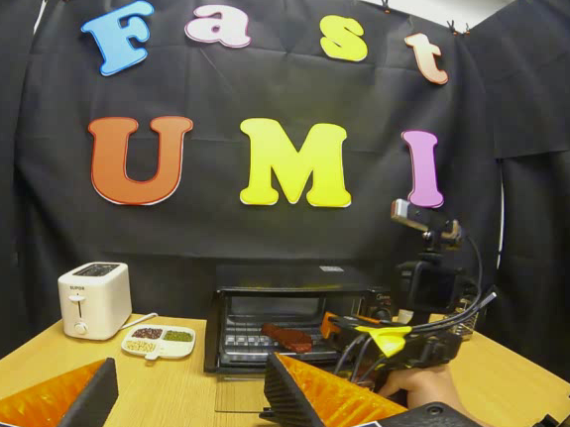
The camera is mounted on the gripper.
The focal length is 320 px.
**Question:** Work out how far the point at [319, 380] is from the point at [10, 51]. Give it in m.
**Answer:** 1.085

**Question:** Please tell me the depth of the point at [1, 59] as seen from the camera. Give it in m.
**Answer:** 0.517

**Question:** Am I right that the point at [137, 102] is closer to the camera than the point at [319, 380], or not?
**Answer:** no

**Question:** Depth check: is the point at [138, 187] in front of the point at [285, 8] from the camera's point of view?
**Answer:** yes

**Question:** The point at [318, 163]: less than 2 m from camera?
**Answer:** yes

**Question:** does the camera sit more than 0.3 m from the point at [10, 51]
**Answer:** yes

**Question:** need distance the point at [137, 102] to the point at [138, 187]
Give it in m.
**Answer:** 0.302

